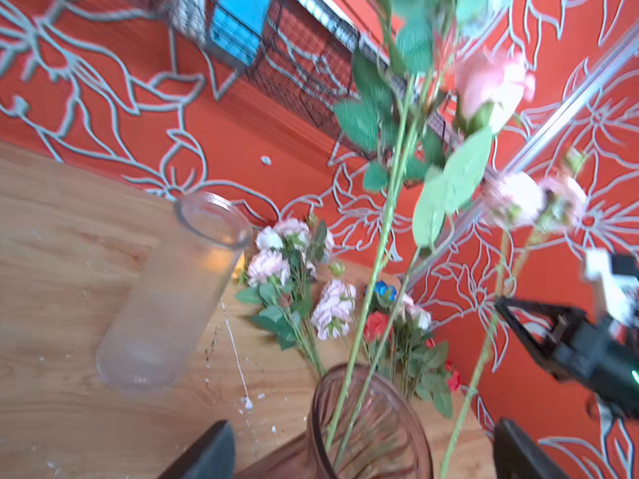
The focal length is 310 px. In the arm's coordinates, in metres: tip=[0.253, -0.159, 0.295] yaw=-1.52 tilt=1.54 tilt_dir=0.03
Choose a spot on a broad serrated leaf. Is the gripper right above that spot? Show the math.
Broad serrated leaf: pixel (356, 115)
Spot straight below the gripper: below the picture
Error right in the picture: about -0.042 m
Error up in the picture: about 0.168 m
Picture right, in the arm's axes = (cos(yaw), sin(yaw)) = (cos(-1.52), sin(-1.52)) = (0.051, -0.999)
Picture up, in the arm's axes = (-sin(yaw), cos(yaw)) = (0.999, 0.051)
Move = error right * picture right + error up * picture up = -0.042 * (0.051, -0.999) + 0.168 * (0.999, 0.051) = (0.166, 0.051) m
New position = tip + move = (0.253, -0.159) + (0.166, 0.051) = (0.419, -0.108) m
Distance to move = sqrt(0.166^2 + 0.051^2) = 0.174 m
Lined up (within 0.02 m)? 0.174 >= 0.02, so no
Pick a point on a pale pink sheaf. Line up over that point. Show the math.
Pale pink sheaf: pixel (267, 266)
Spot straight below the gripper: below the picture
Error right in the picture: about -0.020 m
Error up in the picture: about 0.375 m
Picture right, in the arm's axes = (cos(yaw), sin(yaw)) = (cos(-1.52), sin(-1.52)) = (0.051, -0.999)
Picture up, in the arm's axes = (-sin(yaw), cos(yaw)) = (0.999, 0.051)
Move = error right * picture right + error up * picture up = -0.020 * (0.051, -0.999) + 0.375 * (0.999, 0.051) = (0.374, 0.039) m
New position = tip + move = (0.253, -0.159) + (0.374, 0.039) = (0.627, -0.120) m
Distance to move = sqrt(0.374^2 + 0.039^2) = 0.376 m
Lined up already (within 0.02 m)? 0.376 >= 0.02, so no
